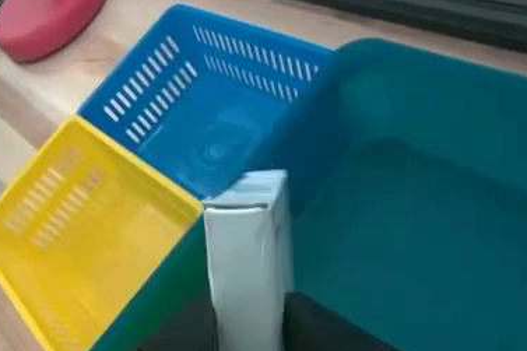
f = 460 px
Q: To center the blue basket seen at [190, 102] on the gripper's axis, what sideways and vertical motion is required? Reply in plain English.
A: Just 0.023 m to the left and 0.024 m up.
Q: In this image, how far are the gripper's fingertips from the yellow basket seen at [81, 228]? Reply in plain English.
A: About 0.267 m.
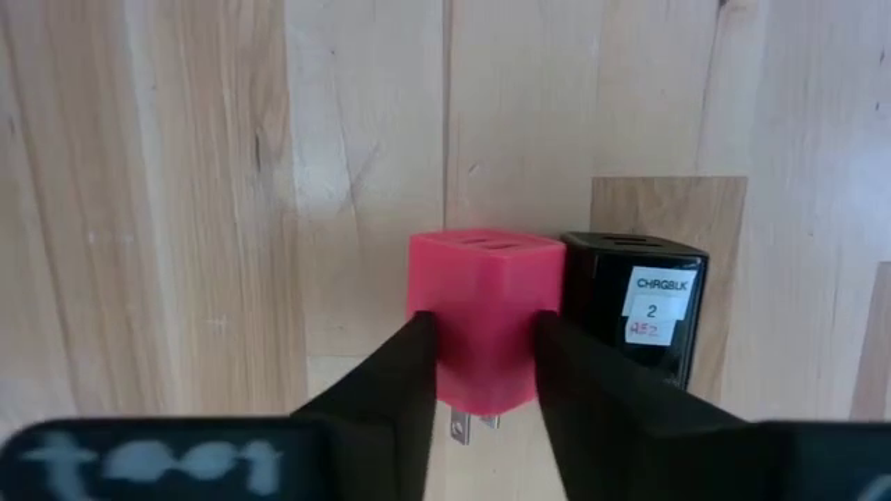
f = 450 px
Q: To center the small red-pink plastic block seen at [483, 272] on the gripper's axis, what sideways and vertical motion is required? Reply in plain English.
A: Just 0.003 m to the left and 0.020 m up.
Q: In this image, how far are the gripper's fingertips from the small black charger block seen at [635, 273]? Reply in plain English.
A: About 0.037 m.
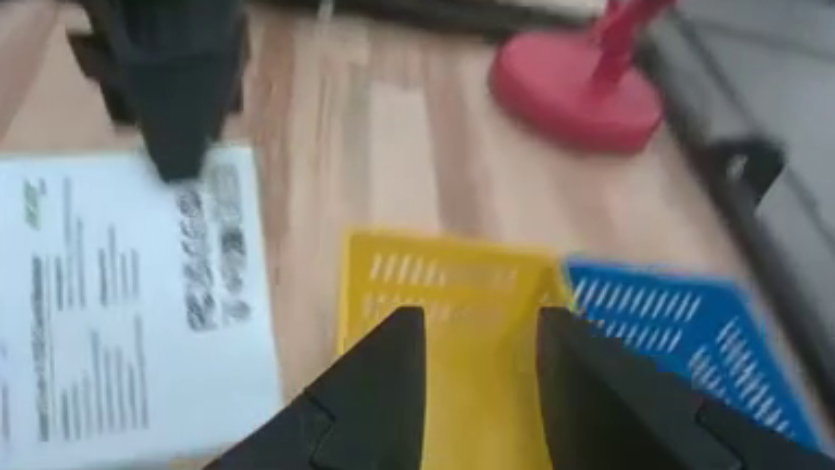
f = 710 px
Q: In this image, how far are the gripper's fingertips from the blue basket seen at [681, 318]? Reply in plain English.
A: About 0.321 m.
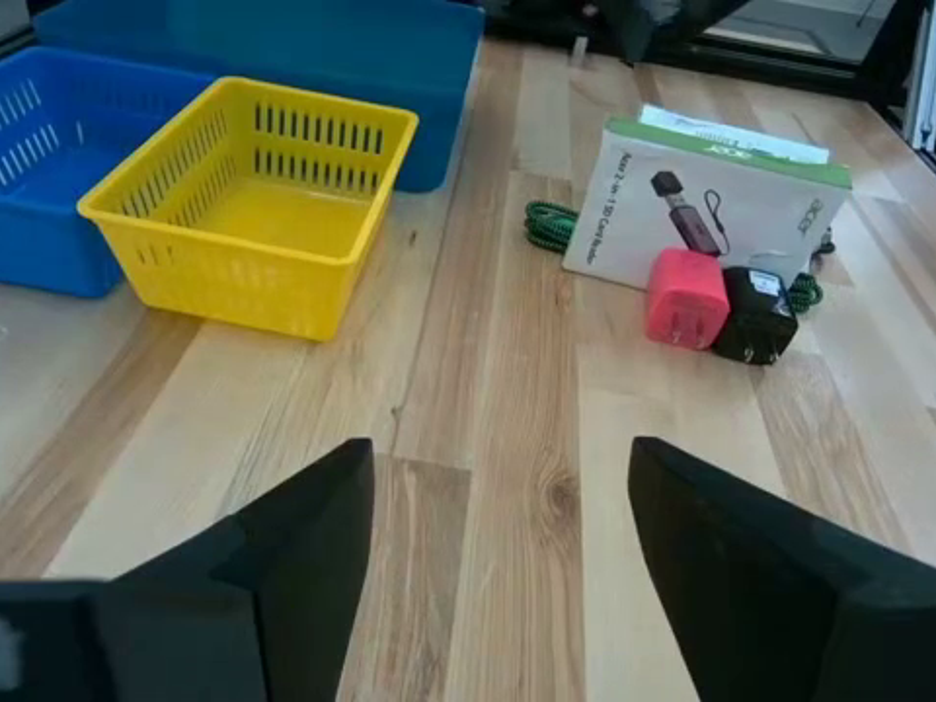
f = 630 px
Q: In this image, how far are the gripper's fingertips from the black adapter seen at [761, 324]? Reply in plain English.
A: About 0.233 m.
